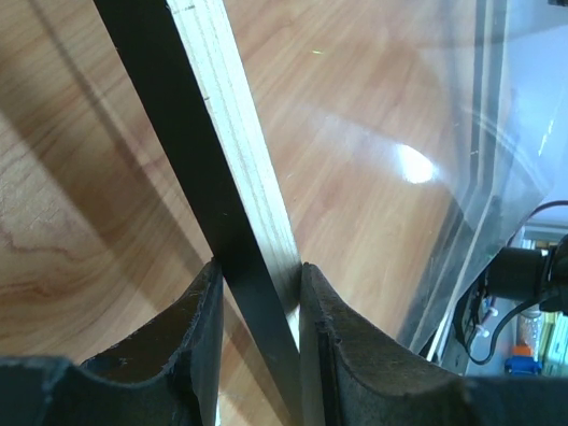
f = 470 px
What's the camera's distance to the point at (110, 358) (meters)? 0.07 meters
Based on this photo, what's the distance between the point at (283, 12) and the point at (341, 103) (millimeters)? 67 millimeters
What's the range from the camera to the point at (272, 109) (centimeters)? 20 centimeters
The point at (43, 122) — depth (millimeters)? 119 millimeters
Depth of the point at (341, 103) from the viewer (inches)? 10 inches
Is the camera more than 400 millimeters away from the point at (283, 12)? no
